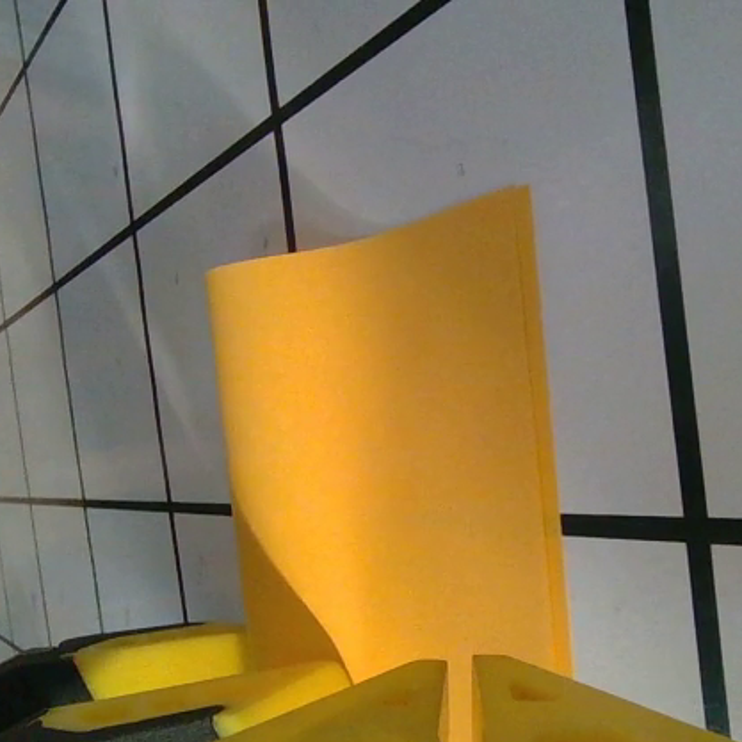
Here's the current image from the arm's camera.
[request] For a student exercise: find the displacement, in the gripper frame, from the fingertips to the thin orange-yellow paper sheet located at (381, 363).
[reply] 0.6 in left, 0.7 in up and 3.1 in forward.
